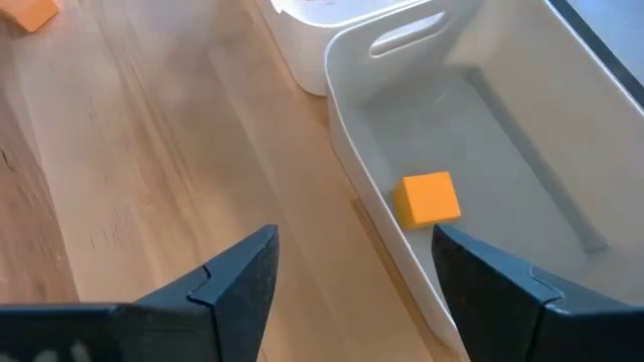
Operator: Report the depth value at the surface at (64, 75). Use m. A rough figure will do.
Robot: Roughly 0.25 meters
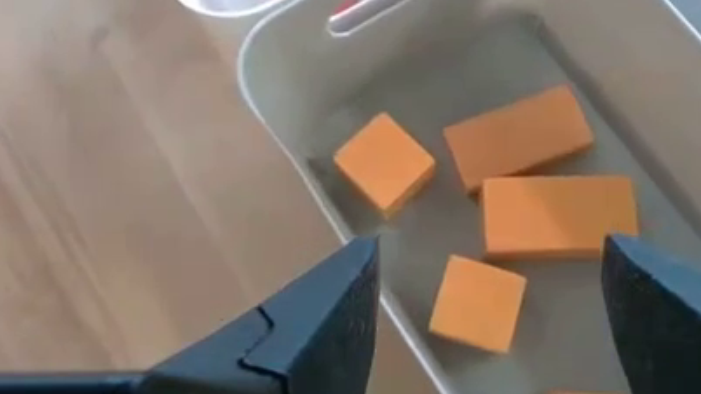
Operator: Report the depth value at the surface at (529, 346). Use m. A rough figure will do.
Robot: Roughly 0.24 meters
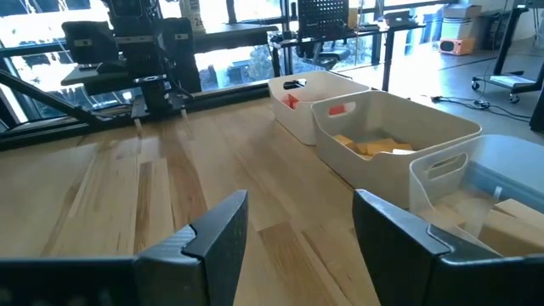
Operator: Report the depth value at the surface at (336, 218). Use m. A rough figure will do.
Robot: Roughly 0.32 meters
